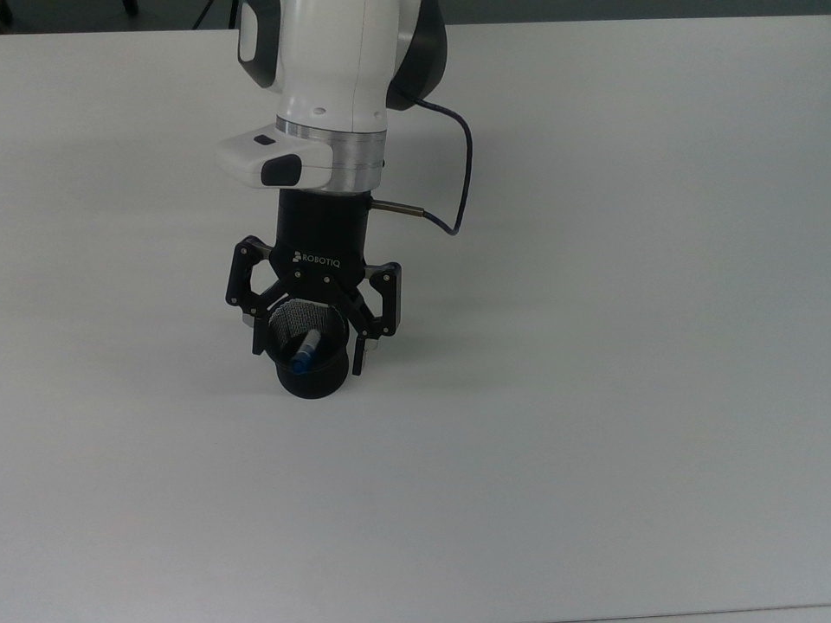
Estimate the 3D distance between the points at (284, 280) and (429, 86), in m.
0.22
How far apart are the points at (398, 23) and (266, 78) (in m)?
0.13
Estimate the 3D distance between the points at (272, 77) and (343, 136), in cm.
9.3
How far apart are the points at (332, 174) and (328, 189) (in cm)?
2.0
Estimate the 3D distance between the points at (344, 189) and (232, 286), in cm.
13.8
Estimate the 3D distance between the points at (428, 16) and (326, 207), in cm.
20.2
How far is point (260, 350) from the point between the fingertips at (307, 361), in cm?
4.3
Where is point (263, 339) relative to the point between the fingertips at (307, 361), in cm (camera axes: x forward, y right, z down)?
0.2, -4.0, -1.9
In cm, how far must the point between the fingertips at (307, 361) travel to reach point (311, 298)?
6.6
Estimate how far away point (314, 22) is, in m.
0.55
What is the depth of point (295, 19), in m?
0.56
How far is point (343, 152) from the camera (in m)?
0.58
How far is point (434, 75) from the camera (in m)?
0.69
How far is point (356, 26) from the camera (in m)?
0.55
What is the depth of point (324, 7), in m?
0.55
